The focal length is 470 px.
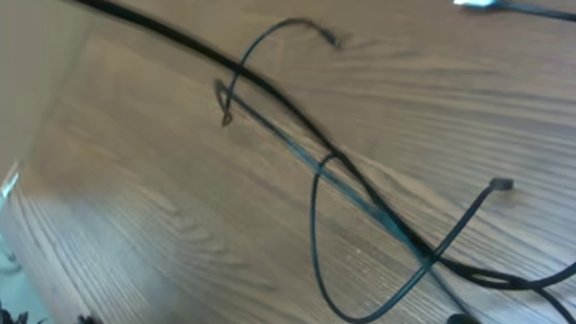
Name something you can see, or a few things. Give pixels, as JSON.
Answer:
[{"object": "crossing strands", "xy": [356, 199]}]

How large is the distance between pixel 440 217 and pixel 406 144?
0.079m

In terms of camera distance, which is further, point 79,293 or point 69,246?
point 69,246

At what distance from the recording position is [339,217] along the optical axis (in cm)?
47.8

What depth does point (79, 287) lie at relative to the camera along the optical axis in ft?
2.201

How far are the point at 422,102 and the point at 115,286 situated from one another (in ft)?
1.535

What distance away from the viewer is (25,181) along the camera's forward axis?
0.861 m

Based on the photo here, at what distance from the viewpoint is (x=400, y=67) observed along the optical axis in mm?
493

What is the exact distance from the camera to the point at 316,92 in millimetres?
542

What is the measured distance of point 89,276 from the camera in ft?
2.186

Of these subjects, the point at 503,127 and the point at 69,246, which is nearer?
the point at 503,127

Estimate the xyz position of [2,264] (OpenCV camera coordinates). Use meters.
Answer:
(-1.563, 0.564, 2.366)

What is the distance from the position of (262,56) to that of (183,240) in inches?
10.25

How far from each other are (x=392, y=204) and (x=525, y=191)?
110mm

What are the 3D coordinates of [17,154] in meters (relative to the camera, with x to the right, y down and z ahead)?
(-0.542, -0.015, 0.875)

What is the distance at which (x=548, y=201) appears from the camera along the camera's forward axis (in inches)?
15.23

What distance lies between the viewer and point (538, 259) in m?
0.378

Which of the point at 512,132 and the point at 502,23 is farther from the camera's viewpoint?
the point at 502,23
